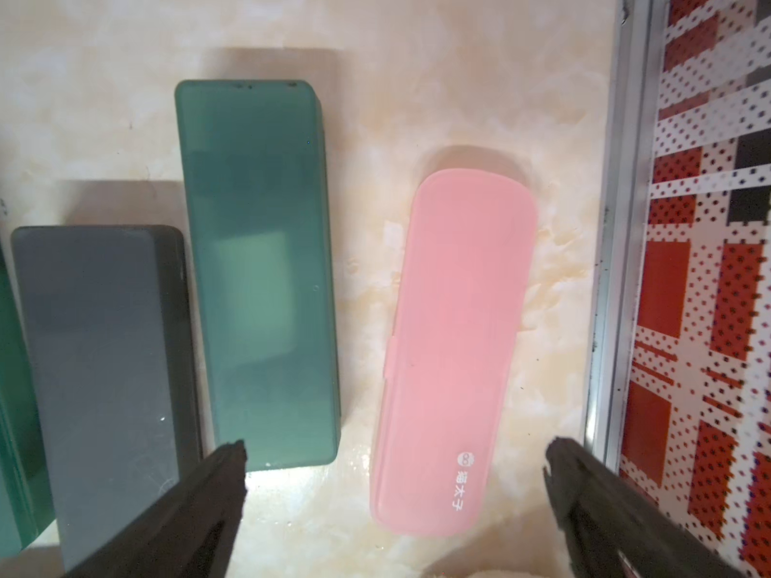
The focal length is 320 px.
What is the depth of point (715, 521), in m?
0.207
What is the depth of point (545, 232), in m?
0.215
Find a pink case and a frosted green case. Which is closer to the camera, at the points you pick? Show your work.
Pink case: pixel (475, 219), depth ≈ 20.4 cm
Frosted green case: pixel (250, 125), depth ≈ 16.2 cm
Comparison: 16.2 < 20.4
Answer: frosted green case
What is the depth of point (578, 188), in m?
0.214
